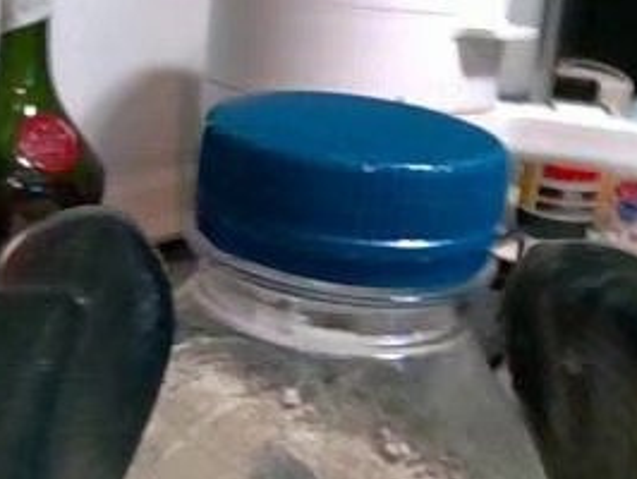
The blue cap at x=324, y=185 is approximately 3 centimeters in width.
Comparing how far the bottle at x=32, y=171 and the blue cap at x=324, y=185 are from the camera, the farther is the bottle.
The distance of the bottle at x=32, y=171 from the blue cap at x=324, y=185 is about 46 centimeters.
